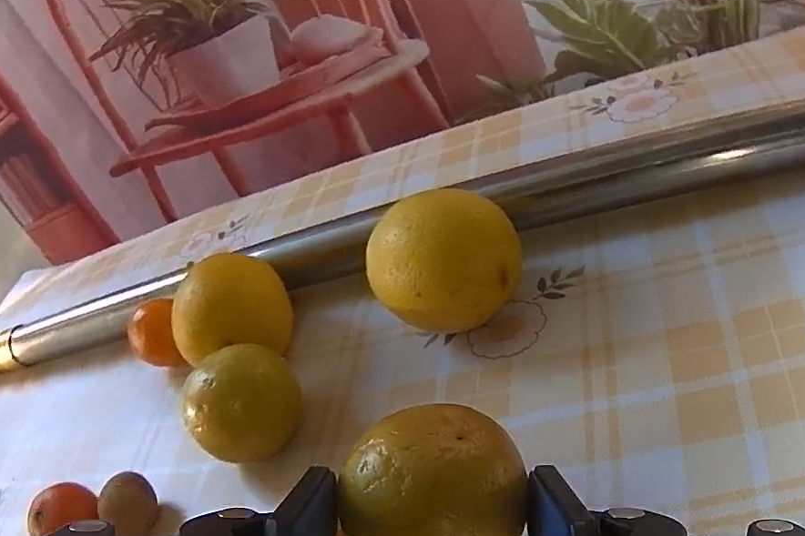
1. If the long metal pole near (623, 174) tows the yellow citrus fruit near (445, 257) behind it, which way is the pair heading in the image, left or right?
Right.
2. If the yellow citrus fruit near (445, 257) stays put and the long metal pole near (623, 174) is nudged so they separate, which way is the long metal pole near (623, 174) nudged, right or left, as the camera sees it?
Right.
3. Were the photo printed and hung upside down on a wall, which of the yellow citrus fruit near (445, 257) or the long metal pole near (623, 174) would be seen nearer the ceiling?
The yellow citrus fruit.
